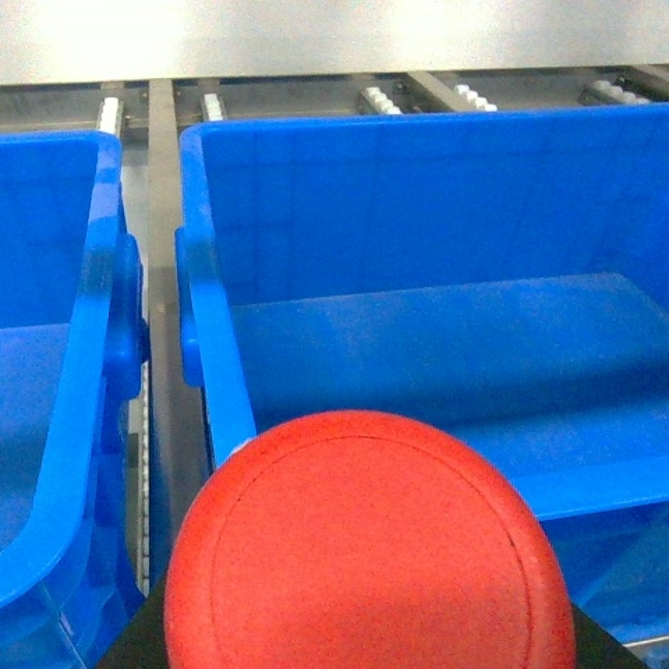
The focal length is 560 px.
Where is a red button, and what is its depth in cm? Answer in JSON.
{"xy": [356, 540], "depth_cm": 7.2}
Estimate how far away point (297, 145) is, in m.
0.401
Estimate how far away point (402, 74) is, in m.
1.034
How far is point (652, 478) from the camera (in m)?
0.171
